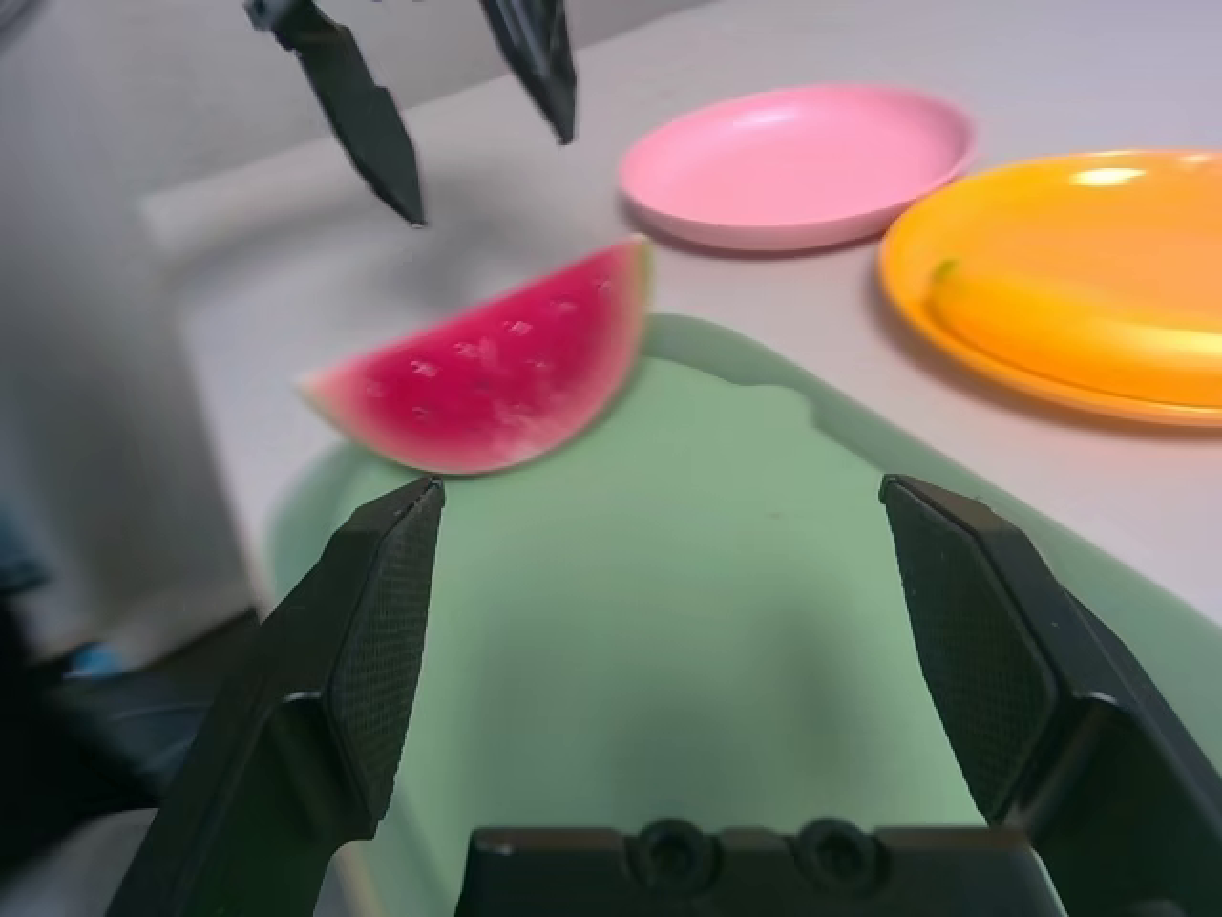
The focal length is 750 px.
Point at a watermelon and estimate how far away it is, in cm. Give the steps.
Pixel: (489, 390)
Edge pixels: (363, 442), (643, 321)
Size in the image = √((643 − 363)² + (442 − 321)²) = 305 px
Physical size ≈ 11.7 cm
Depth = focal length × physical size ÷ size in the image = 750 × 11.7 ÷ 305 = 28.8 cm
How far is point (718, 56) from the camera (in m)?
0.665
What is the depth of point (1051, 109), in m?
0.453
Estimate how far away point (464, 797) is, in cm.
19.9
